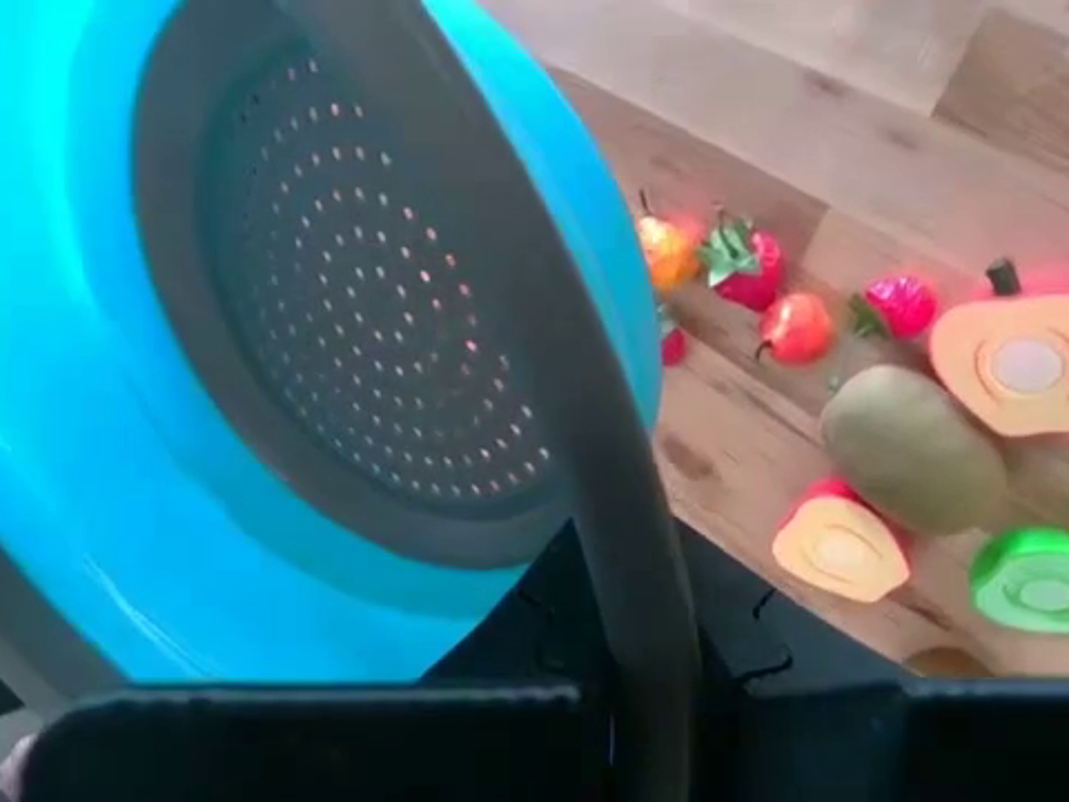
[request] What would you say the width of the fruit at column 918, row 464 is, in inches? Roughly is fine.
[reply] around 2 inches
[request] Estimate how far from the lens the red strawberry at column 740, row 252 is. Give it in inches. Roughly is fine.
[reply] around 12 inches
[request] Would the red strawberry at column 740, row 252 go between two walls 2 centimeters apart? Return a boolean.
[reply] false
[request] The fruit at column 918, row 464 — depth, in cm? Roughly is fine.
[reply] around 26 centimeters
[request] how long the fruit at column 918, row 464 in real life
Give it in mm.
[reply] around 70 millimeters
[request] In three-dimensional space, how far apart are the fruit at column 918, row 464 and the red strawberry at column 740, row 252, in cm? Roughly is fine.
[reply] around 11 centimeters
